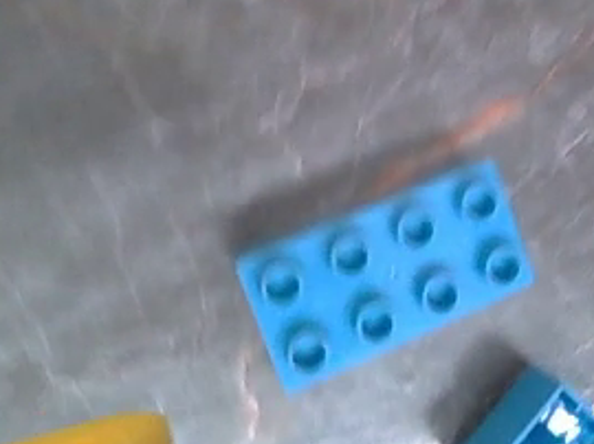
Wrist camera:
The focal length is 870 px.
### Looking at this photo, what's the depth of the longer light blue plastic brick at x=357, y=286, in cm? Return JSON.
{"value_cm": 19.4}

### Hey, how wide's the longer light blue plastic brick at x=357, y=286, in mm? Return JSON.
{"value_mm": 31}

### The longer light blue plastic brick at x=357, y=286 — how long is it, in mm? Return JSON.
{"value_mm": 62}

